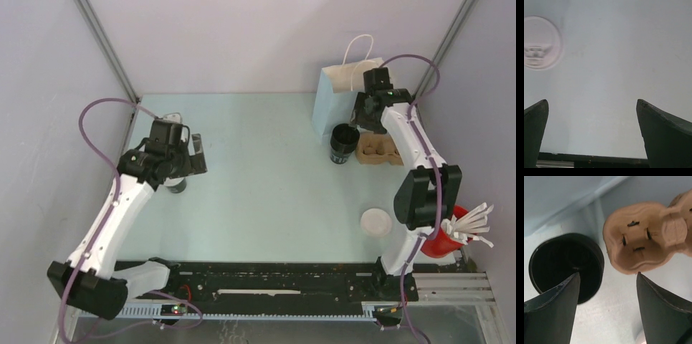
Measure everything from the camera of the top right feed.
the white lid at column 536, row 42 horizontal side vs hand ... Left
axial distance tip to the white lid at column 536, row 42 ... 12 cm
